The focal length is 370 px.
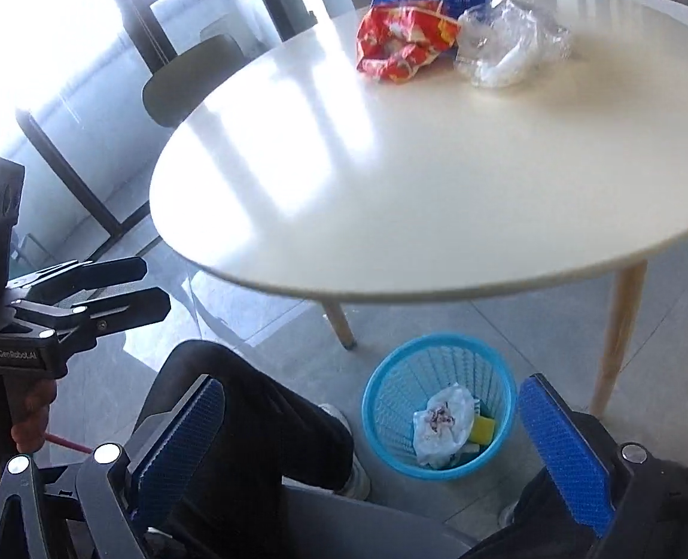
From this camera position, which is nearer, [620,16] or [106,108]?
[620,16]

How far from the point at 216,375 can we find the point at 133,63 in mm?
2955

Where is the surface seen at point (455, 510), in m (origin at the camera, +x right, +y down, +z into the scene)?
(0.236, 0.511, 0.666)

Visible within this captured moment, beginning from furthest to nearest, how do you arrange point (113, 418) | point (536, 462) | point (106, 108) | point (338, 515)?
point (106, 108) → point (113, 418) → point (536, 462) → point (338, 515)

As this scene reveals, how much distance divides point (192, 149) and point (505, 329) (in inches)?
32.33

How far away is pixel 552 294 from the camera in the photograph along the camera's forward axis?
0.881 metres

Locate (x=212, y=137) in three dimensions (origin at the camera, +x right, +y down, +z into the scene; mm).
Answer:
(-155, -163, 386)

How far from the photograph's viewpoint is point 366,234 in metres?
0.187

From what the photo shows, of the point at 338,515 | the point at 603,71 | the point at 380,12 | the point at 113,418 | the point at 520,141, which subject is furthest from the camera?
the point at 113,418

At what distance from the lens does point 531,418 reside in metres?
0.097

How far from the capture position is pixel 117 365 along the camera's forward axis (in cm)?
139.9

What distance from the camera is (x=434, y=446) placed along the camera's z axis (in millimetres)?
660

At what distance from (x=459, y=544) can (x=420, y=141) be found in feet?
1.216

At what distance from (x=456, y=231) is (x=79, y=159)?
3.373 metres

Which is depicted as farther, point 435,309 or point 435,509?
point 435,309

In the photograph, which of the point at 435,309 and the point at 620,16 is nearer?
the point at 620,16

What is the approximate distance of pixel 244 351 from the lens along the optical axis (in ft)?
3.836

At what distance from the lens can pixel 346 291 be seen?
0.556ft

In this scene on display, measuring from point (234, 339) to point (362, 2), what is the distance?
1.653 metres

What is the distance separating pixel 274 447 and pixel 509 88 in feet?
1.621

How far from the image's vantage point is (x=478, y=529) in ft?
2.030

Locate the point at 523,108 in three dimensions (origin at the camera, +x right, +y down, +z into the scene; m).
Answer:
(0.121, -0.118, 0.211)

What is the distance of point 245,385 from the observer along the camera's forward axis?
46.2 centimetres
